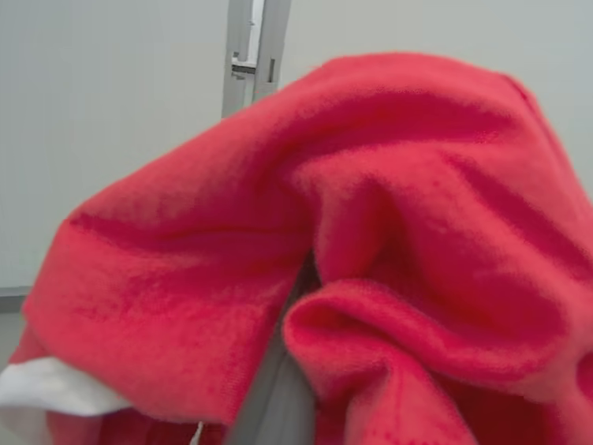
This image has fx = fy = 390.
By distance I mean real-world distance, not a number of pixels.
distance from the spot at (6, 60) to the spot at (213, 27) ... 25.3 cm.
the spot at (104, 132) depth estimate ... 56.2 cm.
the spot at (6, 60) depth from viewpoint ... 48.0 cm.
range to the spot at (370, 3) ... 55.4 cm.
